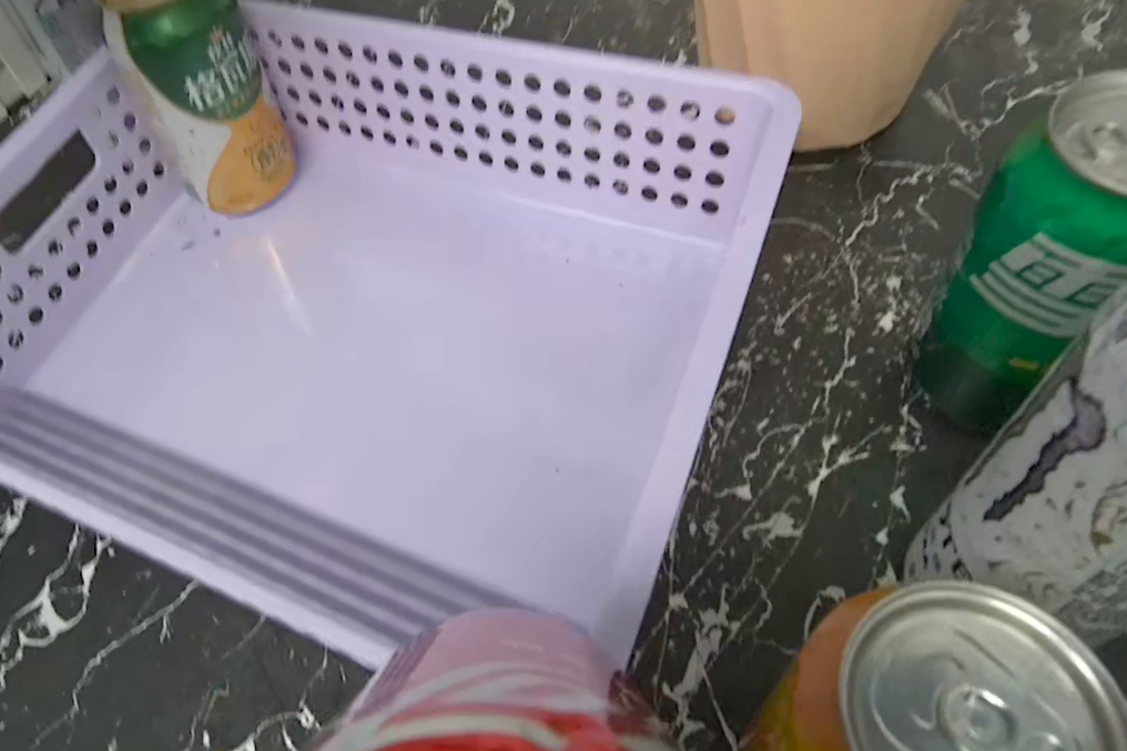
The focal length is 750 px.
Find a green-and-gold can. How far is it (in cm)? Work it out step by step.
Location: (174, 24)
Edges: (149, 105), (254, 49)
Apparent span = √((254 − 149)² + (105 − 49)²) = 119 px
Real span ≈ 5.8 cm
Depth = focal length × real span / apparent span = 750 × 5.8 / 119 = 36.6 cm
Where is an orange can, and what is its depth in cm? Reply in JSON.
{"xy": [951, 732], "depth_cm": 15.0}
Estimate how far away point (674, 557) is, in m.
0.294
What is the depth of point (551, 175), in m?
0.386
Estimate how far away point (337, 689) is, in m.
0.285
